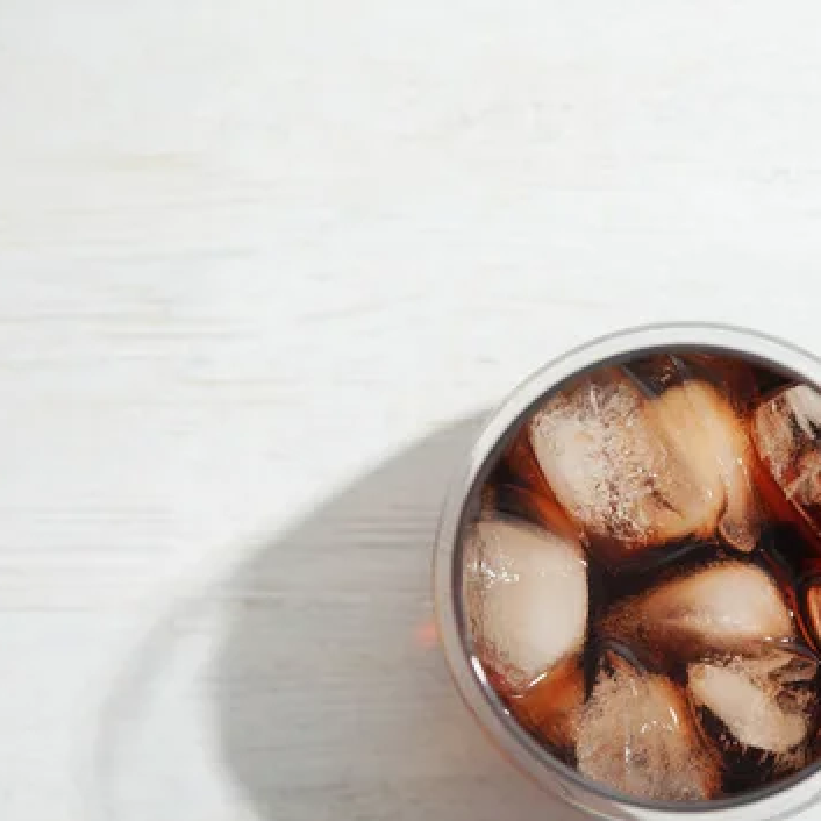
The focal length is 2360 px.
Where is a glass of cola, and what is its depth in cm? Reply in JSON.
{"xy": [687, 577], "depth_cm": 38.7}
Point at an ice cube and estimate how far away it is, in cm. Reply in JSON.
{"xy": [703, 615], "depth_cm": 38.5}
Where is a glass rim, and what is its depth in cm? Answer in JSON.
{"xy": [815, 770], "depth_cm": 38.5}
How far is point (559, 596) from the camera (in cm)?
38.6
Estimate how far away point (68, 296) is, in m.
0.440
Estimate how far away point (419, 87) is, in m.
0.441
